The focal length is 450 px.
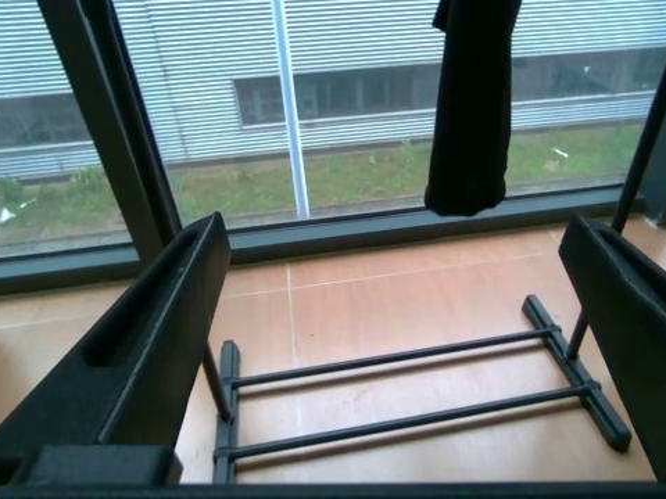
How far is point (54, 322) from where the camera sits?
124.6 centimetres

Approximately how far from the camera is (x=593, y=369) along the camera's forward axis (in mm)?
986

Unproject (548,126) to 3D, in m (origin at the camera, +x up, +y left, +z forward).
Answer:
(0.374, -0.656, 1.330)

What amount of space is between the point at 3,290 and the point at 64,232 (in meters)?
0.220

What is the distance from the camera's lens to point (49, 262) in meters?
1.317

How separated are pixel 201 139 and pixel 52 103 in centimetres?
36.1

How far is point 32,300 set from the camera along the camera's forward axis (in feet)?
4.339

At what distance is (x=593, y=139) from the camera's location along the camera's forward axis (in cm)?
136.0

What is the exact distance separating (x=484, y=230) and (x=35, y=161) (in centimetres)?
131.5

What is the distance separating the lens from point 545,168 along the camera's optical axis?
4.612 feet

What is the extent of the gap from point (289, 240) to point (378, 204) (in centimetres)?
30.6

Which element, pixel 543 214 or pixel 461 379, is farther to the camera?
pixel 543 214

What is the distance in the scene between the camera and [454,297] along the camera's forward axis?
4.085 feet

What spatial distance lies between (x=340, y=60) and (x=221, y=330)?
2.594ft

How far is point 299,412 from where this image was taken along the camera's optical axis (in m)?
0.963

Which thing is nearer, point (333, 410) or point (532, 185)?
point (333, 410)

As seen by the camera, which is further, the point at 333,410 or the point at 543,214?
the point at 543,214

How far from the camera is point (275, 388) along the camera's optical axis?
1020 mm

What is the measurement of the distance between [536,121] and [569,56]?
19.4 centimetres

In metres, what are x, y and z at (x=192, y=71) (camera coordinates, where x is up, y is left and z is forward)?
(0.466, 0.365, 1.207)

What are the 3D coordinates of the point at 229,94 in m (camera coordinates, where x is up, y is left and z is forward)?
(0.420, 0.278, 1.249)
